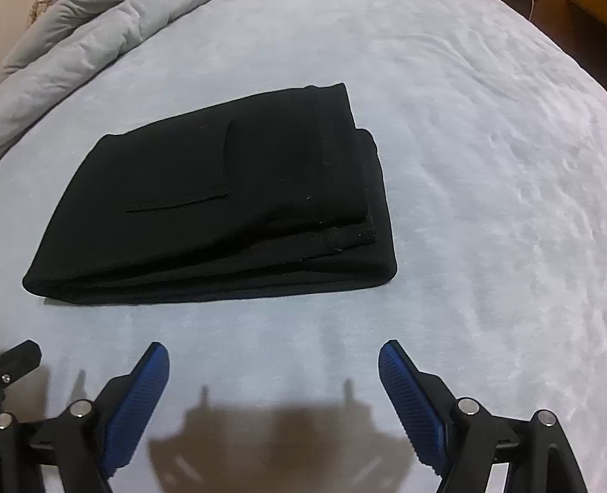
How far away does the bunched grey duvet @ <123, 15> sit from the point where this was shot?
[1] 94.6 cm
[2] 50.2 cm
[2] 50.2 cm
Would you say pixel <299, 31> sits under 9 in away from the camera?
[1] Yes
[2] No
[2] No
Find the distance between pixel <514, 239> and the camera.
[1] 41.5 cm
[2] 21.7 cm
[2] 21.7 cm
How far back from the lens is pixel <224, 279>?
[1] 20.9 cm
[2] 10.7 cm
[1] 20.9 cm
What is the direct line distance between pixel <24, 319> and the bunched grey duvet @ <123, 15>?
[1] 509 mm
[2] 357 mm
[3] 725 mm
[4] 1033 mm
[3] 725 mm
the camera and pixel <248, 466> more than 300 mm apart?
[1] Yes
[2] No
[2] No
